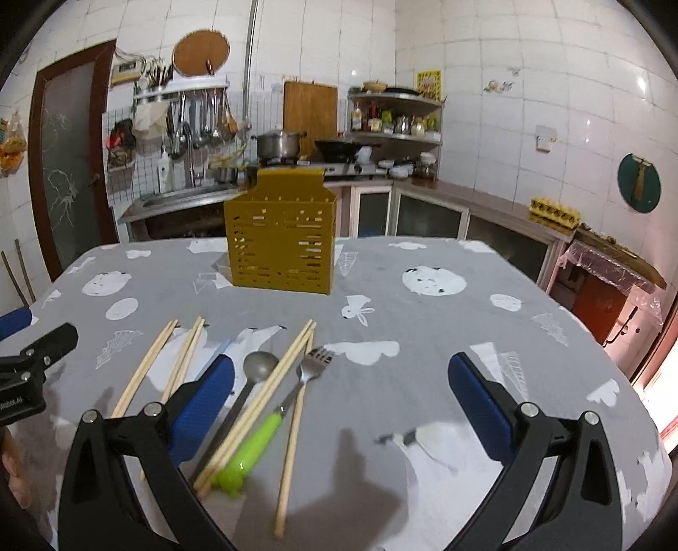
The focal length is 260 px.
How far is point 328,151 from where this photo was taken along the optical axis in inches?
57.95

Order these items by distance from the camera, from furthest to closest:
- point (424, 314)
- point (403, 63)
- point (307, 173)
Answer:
1. point (403, 63)
2. point (307, 173)
3. point (424, 314)

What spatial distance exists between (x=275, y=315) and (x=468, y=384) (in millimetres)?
269

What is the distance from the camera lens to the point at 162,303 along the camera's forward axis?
0.320m

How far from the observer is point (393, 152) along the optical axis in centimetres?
203.3

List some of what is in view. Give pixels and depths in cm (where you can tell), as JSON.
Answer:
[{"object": "metal spoon", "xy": [250, 382], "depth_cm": 22.5}, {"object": "green-handled fork", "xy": [271, 424], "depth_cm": 18.0}, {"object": "low cabinet", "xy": [602, 297]}]

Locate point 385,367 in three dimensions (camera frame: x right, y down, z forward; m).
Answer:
(0.046, 0.090, 0.253)

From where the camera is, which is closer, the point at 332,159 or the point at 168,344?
the point at 168,344

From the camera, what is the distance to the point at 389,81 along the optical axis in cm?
181.7

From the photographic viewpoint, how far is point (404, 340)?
0.290 m

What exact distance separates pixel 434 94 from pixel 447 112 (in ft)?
0.695

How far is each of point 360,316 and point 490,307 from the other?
0.670 feet

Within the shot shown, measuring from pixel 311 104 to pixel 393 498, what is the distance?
6.583ft

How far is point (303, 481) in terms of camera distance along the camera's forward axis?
14.5 centimetres

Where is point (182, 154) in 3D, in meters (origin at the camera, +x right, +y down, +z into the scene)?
(-0.931, -0.734, 1.215)

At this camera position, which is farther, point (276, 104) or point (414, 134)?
point (414, 134)

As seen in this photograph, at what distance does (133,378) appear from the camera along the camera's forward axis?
7.67 inches

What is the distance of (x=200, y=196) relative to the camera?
100.2cm
